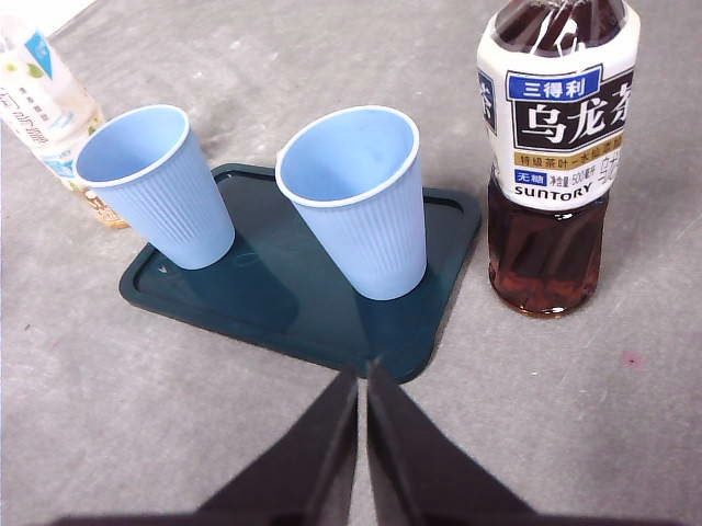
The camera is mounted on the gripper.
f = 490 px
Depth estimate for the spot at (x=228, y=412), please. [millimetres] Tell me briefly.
From where the picture was taken, the spot at (x=228, y=412) is about 319 millimetres away.
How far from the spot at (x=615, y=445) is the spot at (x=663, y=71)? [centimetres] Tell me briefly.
Between the spot at (x=663, y=71) and the spot at (x=615, y=445), the distance is 32.1 centimetres.
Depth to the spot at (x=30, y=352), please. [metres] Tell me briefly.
From the viewpoint of this photo, the spot at (x=30, y=352) is 0.396 metres away.
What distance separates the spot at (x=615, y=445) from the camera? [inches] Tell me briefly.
Seen from the camera, the spot at (x=615, y=445) lies at a depth of 9.9 inches.
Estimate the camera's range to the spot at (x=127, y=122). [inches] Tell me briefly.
The range from the camera to the spot at (x=127, y=122) is 14.4 inches.
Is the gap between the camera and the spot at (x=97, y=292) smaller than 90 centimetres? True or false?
True
